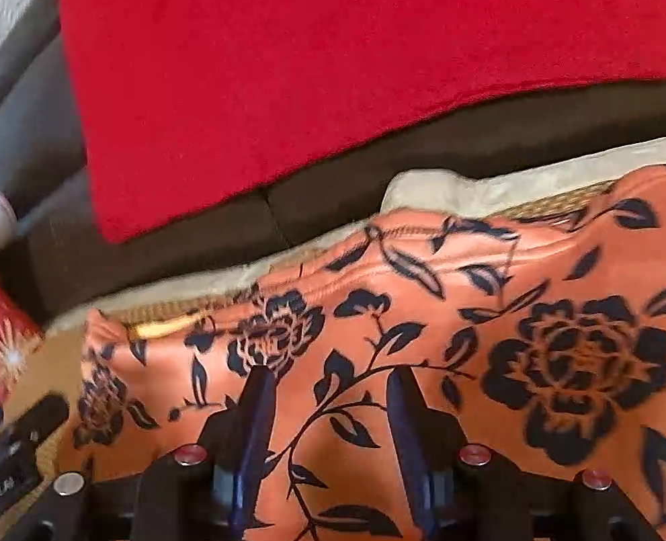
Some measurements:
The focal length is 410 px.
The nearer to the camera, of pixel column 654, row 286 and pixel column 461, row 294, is pixel column 654, row 286.
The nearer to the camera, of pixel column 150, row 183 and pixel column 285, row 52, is pixel column 285, row 52.
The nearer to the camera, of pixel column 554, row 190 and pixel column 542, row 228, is pixel column 542, row 228.
